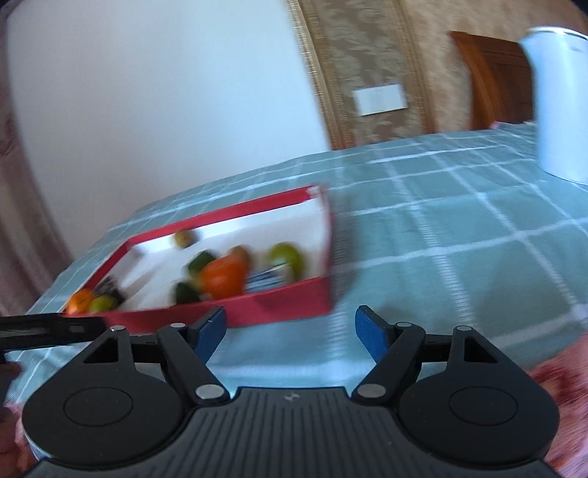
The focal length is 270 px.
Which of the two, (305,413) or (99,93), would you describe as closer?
(305,413)

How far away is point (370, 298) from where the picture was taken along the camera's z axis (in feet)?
0.634

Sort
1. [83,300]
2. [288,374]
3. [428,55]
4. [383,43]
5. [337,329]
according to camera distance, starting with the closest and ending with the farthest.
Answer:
[288,374]
[337,329]
[83,300]
[383,43]
[428,55]

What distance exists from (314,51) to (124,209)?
88.3 cm

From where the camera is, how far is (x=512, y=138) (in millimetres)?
431

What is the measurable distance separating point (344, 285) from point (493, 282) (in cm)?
11.8

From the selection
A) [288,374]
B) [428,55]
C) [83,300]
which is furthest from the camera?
[428,55]

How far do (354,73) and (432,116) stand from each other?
331mm

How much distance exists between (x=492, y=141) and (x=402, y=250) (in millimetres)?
452

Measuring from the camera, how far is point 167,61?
724 millimetres

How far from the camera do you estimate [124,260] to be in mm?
370

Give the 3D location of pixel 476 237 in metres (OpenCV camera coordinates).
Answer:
(0.169, -0.007, 0.211)

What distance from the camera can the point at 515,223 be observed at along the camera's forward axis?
0.206m

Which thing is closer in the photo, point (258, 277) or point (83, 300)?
point (258, 277)

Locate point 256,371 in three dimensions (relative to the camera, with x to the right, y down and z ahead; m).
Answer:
(-0.022, 0.080, 0.163)

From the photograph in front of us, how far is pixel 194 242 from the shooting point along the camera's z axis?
368 mm

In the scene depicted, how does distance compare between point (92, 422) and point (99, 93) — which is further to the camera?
point (99, 93)

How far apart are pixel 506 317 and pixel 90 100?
4.054 feet

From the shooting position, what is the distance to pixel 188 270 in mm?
252

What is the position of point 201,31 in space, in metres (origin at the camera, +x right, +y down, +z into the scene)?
(-0.308, -0.730, 0.690)

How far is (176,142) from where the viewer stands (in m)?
0.855

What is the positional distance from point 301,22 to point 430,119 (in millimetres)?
551

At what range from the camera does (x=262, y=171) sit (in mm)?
642
